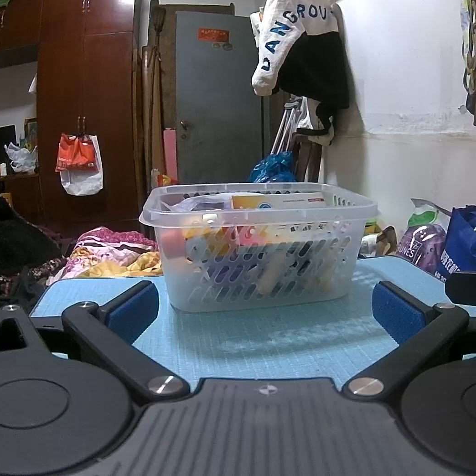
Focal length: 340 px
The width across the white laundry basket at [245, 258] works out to 248 millimetres.
